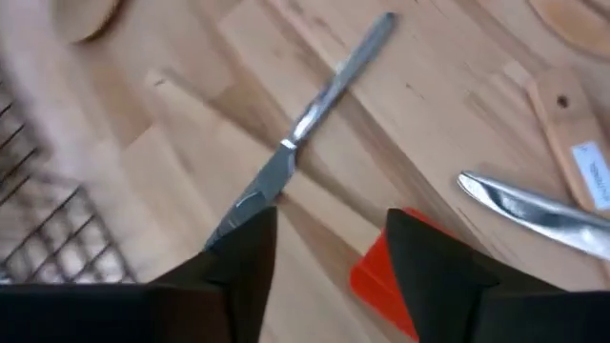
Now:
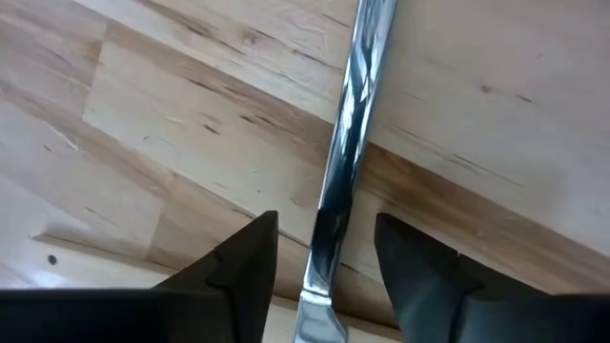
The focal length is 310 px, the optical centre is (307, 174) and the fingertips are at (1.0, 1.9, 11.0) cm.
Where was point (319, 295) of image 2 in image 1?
[291, 142]
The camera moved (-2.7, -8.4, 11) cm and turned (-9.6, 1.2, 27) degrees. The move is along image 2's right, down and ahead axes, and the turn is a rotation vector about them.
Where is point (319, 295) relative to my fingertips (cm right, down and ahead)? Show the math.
Same point in image 1: (291, 142)
Lens distortion: small
Without the rotation = (291, 142) rotated by (9.6, -1.2, -27) degrees = (259, 103)
Disparity in y = 103 − 295 = -192 px
Pixels from centre = 103 − 174 = -71 px
Depth = (focal length × move down − pixels from centre × move ahead) ÷ disparity = (310 × (-8.4) − (-71) × 11) ÷ (-192) = (-2604 − (-781)) ÷ (-192) = -1823 ÷ (-192) = 9.5 cm
Right of the camera = (x − centre x) × depth ÷ focal length = (319 − 307) × 9.5 ÷ 310 = 0.4 cm
Down from the camera = (y − centre y) × depth ÷ focal length = (295 − 174) × 9.5 ÷ 310 = 3.7 cm
Offset = (right, down, depth) − fingertips = (0.4, 3.7, 9.5) − (1.0, 1.9, 11.0) = (-0.6, 1.8, -1.5) cm
Between the fingers? maybe
